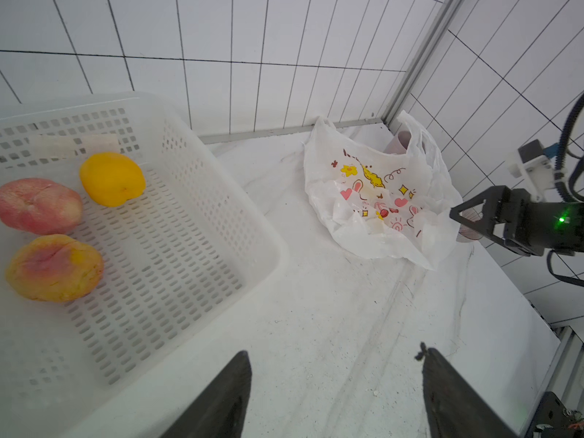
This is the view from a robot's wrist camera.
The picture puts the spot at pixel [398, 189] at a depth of 57.8 cm.
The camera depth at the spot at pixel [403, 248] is 45.5 cm.
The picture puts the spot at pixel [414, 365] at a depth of 37.8 cm.
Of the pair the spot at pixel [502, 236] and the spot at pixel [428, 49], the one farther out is the spot at pixel [428, 49].
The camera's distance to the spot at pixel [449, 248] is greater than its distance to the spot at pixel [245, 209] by 9.0 cm.
